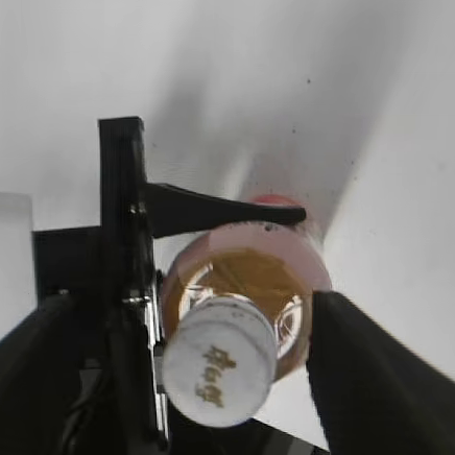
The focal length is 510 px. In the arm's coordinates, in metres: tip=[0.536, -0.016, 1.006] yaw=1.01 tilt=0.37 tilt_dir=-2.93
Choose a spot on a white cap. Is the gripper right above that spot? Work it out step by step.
White cap: pixel (220, 356)
Where the gripper would land: (194, 331)
Gap right in the picture: about 0.007 m
Gap up in the picture: about -0.005 m
Picture right, in the arm's axes = (cos(yaw), sin(yaw)) = (cos(1.01), sin(1.01)) = (0.532, 0.847)
Picture up, in the arm's axes = (-sin(yaw), cos(yaw)) = (-0.847, 0.532)
Move = gap right * picture right + gap up * picture up = 0.007 * (0.532, 0.847) + (-0.005) * (-0.847, 0.532) = (0.008, 0.003) m
Goal = tip + move = (0.536, -0.016) + (0.008, 0.003) = (0.544, -0.013) m
Distance to move = sqrt(0.008^2 + 0.003^2) = 0.009 m
Lined up (within 0.02 m)? 0.009 < 0.02, so yes
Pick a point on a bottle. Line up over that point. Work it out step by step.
Bottle: pixel (255, 333)
Where the gripper would land: (194, 331)
Gap right in the picture: about 0.014 m
Gap up in the picture: about 0.000 m
Picture right, in the arm's axes = (cos(yaw), sin(yaw)) = (cos(1.01), sin(1.01)) = (0.532, 0.847)
Picture up, in the arm's axes = (-sin(yaw), cos(yaw)) = (-0.847, 0.532)
Move = gap right * picture right + gap up * picture up = 0.014 * (0.532, 0.847) + 0.000 * (-0.847, 0.532) = (0.007, 0.012) m
Goal = tip + move = (0.536, -0.016) + (0.007, 0.012) = (0.543, -0.004) m
Distance to move = sqrt(0.007^2 + 0.012^2) = 0.014 m
Already lined up (within 0.02 m)? 0.014 < 0.02, so yes
